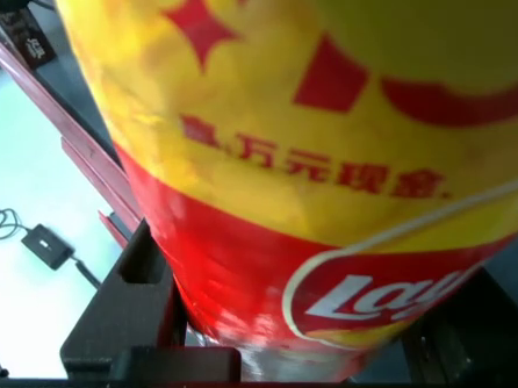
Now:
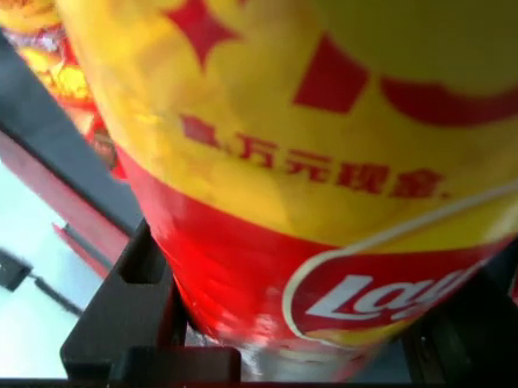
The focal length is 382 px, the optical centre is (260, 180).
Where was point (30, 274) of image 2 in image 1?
[72, 256]
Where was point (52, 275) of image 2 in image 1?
[92, 260]
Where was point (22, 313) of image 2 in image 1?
[62, 290]
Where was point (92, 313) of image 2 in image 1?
on the gripper
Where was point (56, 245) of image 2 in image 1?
[99, 231]
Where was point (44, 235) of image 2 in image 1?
[90, 220]
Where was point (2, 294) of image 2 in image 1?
[46, 271]
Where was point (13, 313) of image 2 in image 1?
[54, 289]
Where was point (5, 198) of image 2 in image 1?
[58, 181]
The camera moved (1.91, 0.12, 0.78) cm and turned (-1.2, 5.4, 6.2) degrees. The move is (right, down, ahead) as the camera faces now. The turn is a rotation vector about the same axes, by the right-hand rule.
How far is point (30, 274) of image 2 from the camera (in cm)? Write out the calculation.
In image 1: (72, 256)
Lens distortion: small
Corrected for the turn = (72, 256) rotated by (1.2, -5.4, -6.2) degrees = (36, 274)
Disparity in x = 36 - 30 = 6 px, too small to triangulate
Depth: about 133.9 cm
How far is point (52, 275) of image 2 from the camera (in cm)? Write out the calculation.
In image 1: (92, 260)
Lens distortion: small
Corrected for the turn = (92, 260) rotated by (1.2, -5.4, -6.2) degrees = (58, 276)
Disparity in x = 58 - 52 = 6 px, too small to triangulate
Depth: about 132.8 cm
